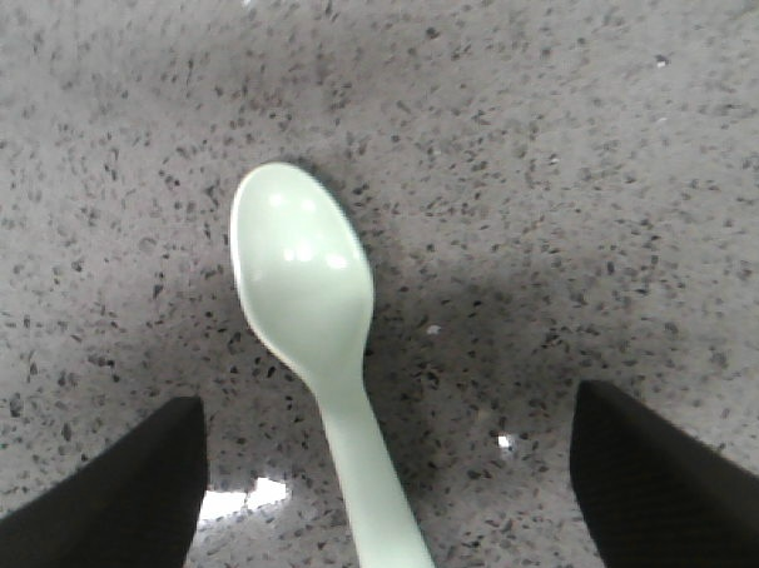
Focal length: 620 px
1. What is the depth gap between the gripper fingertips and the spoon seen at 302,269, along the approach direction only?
about 56 millimetres
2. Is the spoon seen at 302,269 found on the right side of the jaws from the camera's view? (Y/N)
N
